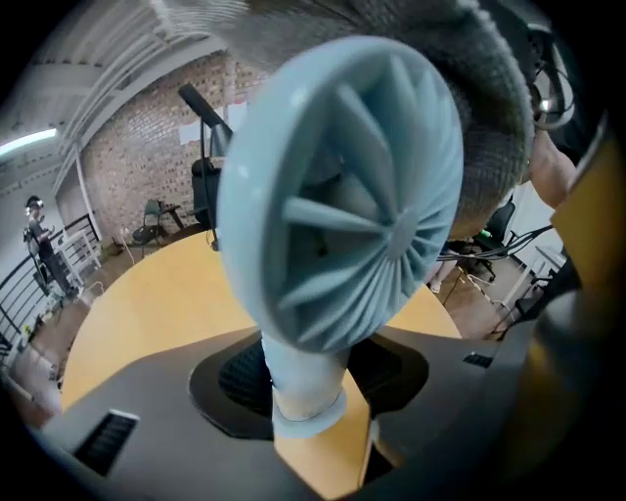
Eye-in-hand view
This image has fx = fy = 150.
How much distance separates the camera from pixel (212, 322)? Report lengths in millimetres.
242mm
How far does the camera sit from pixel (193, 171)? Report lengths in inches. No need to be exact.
47in
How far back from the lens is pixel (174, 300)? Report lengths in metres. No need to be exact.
0.27m
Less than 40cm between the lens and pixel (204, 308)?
yes
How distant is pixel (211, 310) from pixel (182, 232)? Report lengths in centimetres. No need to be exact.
153cm
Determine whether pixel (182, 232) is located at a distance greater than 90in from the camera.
no
